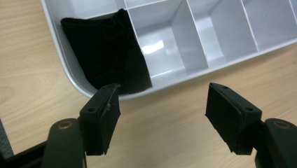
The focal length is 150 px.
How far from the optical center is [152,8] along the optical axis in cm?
15.5

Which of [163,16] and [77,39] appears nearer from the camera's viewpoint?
[77,39]

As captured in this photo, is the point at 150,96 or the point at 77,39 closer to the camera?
the point at 77,39

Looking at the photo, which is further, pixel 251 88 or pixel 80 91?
pixel 251 88

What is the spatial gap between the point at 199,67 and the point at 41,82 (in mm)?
181

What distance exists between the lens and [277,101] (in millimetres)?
239

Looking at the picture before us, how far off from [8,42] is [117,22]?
13.5 centimetres

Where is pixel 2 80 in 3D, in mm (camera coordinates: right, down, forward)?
(-162, -4, 167)

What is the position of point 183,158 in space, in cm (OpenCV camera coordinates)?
(4.8, 10.0, 20.6)

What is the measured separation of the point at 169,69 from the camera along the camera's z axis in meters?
0.201

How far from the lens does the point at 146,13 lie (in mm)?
161

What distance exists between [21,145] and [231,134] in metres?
0.209

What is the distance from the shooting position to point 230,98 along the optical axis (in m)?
0.078

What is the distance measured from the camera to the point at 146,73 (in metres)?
0.129

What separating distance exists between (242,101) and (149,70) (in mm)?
133

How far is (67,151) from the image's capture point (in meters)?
0.053

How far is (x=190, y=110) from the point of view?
0.209 metres
